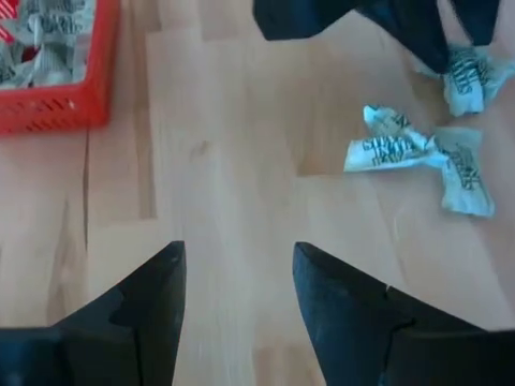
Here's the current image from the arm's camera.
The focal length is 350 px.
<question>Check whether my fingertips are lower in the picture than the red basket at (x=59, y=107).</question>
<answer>yes</answer>
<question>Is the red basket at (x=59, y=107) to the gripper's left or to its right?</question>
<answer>left</answer>
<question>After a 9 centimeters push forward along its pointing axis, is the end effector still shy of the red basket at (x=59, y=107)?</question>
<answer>yes</answer>
